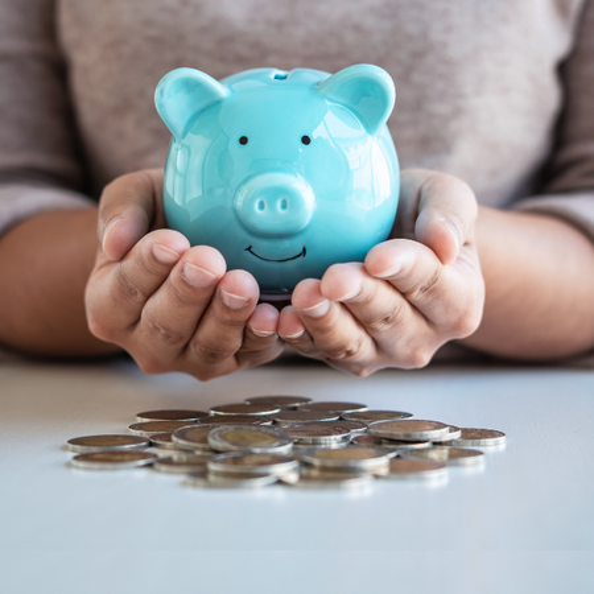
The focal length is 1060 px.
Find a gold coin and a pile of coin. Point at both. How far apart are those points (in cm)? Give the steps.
Gold coin: at (252, 463), depth ≈ 30.9 cm
Pile of coin: at (285, 444), depth ≈ 32.3 cm
Gap across the image ≈ 1.0 cm
Depth gap = 32.3 − 30.9 = 1.4 cm
Straight-line distance = √(gap across the image² + depth gap²) = √(1.0² + 1.4²) = 1.7 cm
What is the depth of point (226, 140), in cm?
35.3
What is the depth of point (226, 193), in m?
0.353
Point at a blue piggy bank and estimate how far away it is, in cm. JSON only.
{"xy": [281, 168], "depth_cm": 34.7}
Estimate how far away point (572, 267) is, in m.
0.490
